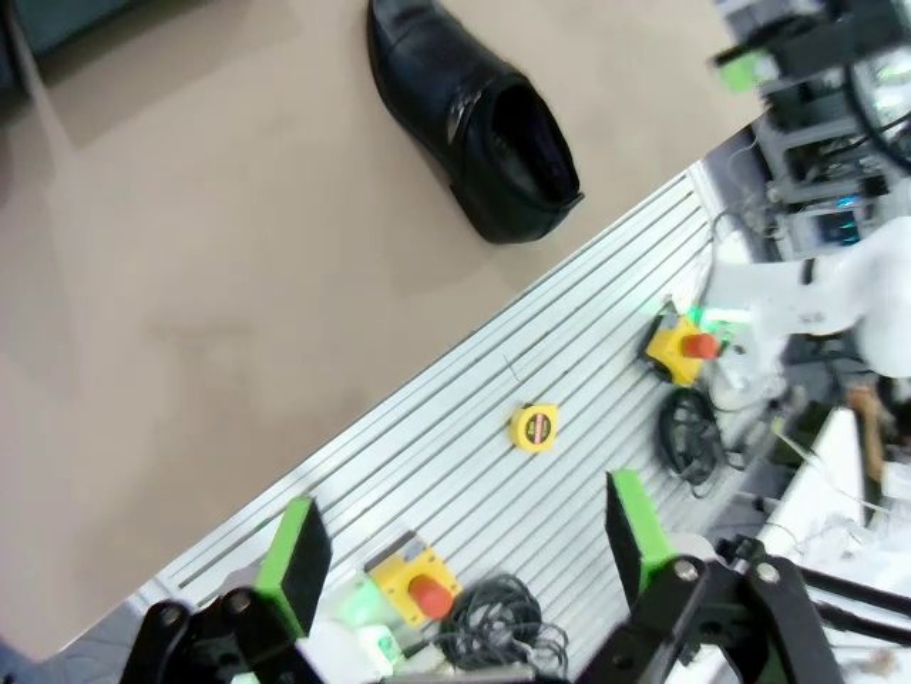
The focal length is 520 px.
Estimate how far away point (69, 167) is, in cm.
29.4
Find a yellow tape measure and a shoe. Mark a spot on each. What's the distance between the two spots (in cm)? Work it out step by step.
Yellow tape measure: at (535, 425), depth ~ 63.2 cm
Shoe: at (476, 120), depth ~ 36.5 cm
Difference across the image ~ 27.8 cm
Depth difference = 63.2 - 36.5 = 26.7 cm
Distance = sqrt(difference across the image**2 + depth difference**2) = sqrt(27.8**2 + 26.7**2) = 38.5 cm
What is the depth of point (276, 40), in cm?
36.3
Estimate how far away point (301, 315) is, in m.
0.386
